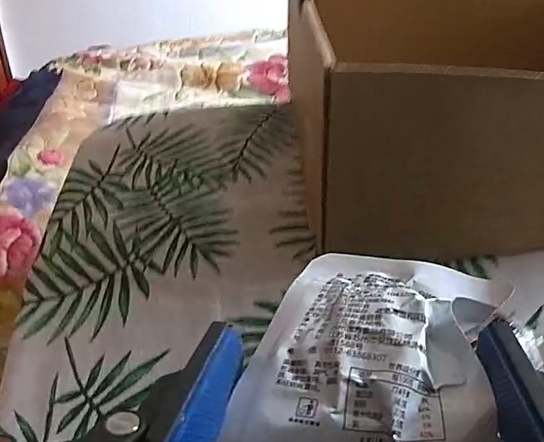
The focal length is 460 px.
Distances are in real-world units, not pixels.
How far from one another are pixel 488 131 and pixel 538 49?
29.1cm

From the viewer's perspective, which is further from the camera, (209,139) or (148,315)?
(209,139)

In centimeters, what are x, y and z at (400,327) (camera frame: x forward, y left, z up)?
(10.7, -3.1, -2.6)

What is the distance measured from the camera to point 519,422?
0.250 feet

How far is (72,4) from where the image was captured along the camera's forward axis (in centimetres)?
176.6

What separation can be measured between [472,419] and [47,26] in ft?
7.365

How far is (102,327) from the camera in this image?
0.234 m

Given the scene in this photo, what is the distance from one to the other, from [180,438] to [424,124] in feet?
0.519

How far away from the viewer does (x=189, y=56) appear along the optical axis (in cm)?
113.7

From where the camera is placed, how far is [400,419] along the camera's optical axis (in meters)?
0.092

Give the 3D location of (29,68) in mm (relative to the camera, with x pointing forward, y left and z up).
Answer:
(1931, 1204, 703)

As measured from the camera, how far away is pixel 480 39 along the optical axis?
1.253 feet

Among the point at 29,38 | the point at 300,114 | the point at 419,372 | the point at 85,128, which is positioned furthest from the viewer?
the point at 29,38

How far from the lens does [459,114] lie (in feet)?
0.594

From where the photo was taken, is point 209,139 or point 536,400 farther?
point 209,139

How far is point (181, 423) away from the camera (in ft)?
0.260

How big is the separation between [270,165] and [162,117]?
12.3cm

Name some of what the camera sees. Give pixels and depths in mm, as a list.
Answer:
- open cardboard box [518, 156]: 199 mm
